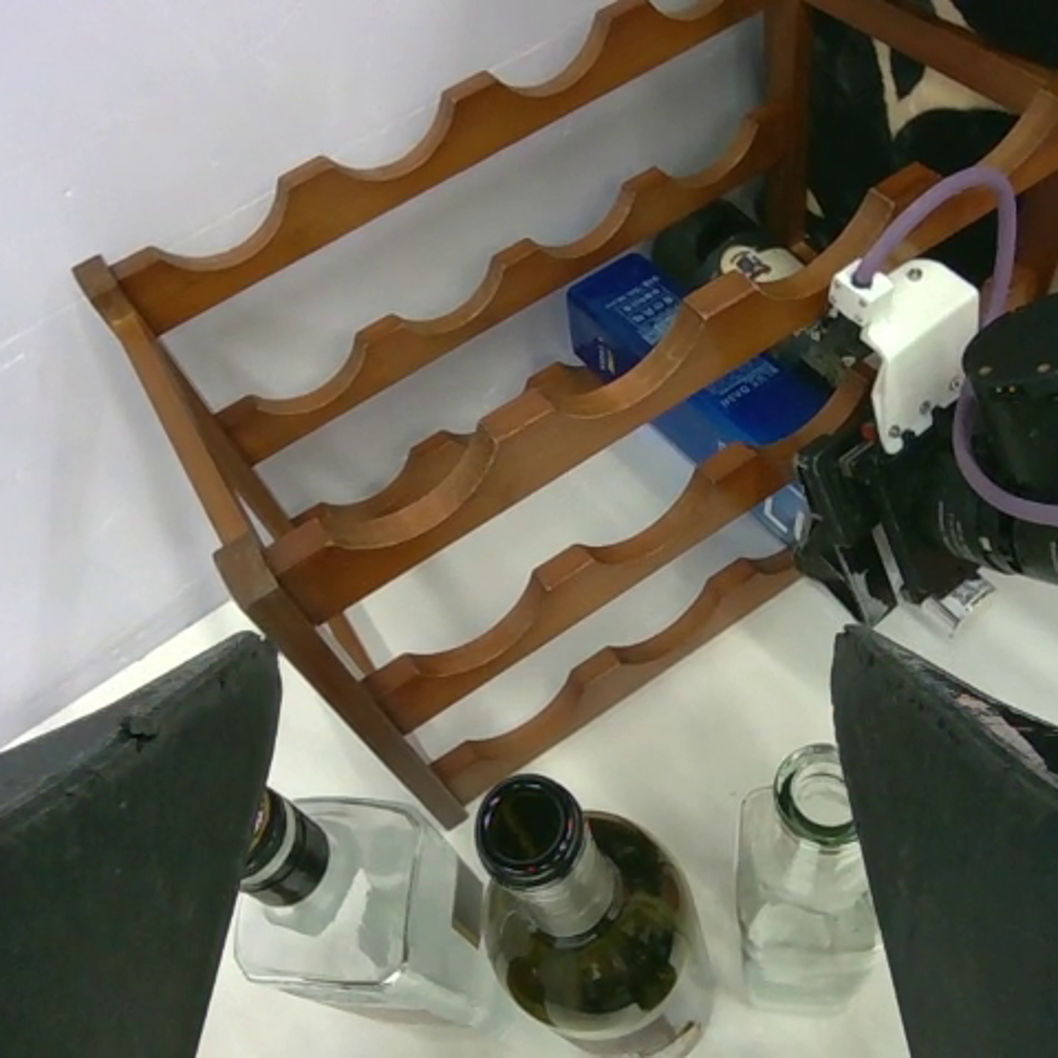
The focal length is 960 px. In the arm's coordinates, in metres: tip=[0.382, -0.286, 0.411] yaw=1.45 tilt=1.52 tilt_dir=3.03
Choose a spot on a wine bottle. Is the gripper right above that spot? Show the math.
Wine bottle: pixel (591, 913)
Where the gripper would land: (670, 955)
Error right in the image ≈ -0.019 m
Error up in the image ≈ 0.002 m
Image right, in the arm's axes = (cos(yaw), sin(yaw)) = (cos(1.45), sin(1.45)) = (0.121, 0.993)
Image up, in the arm's axes = (-sin(yaw), cos(yaw)) = (-0.993, 0.121)
Move = error right × image right + error up × image up = -0.019 × (0.121, 0.993) + 0.002 × (-0.993, 0.121) = (-0.004, -0.019) m
Goal = tip + move = (0.382, -0.286) + (-0.004, -0.019) = (0.378, -0.305) m
Length of the move = √((-0.004)² + (-0.019)²) = 0.019 m
Lined up (within 0.02 m)? 0.019 < 0.02, so yes
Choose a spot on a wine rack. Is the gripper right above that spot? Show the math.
Wine rack: pixel (338, 549)
Where the gripper would land: (670, 955)
Error right in the image ≈ -0.105 m
Error up in the image ≈ 0.125 m
Image right, in the arm's axes = (cos(yaw), sin(yaw)) = (cos(1.45), sin(1.45)) = (0.121, 0.993)
Image up, in the arm's axes = (-sin(yaw), cos(yaw)) = (-0.993, 0.121)
Move = error right × image right + error up × image up = -0.105 × (0.121, 0.993) + 0.125 × (-0.993, 0.121) = (-0.137, -0.089) m
Goal = tip + move = (0.382, -0.286) + (-0.137, -0.089) = (0.245, -0.375) m
Length of the move = √((-0.137)² + (-0.089)²) = 0.163 m
Lined up (within 0.02 m)? 0.163 ≥ 0.02, so no
